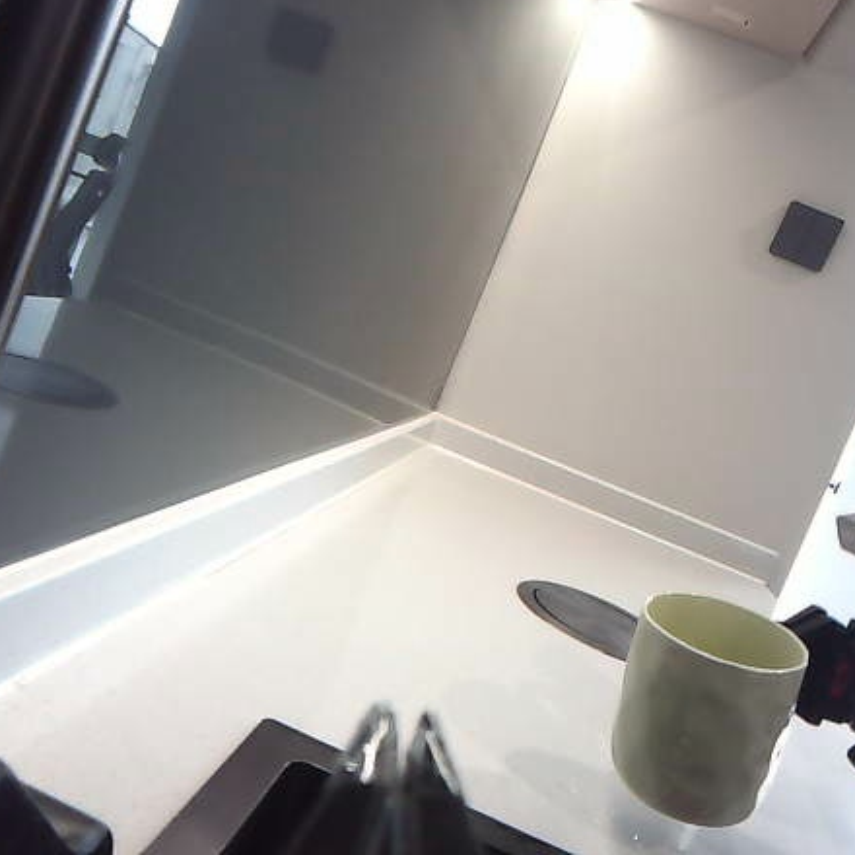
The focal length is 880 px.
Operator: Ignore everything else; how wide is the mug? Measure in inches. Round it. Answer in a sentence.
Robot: It measures about 3 inches.
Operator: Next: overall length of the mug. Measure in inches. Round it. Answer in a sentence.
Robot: I'd put the mug at 5 inches.
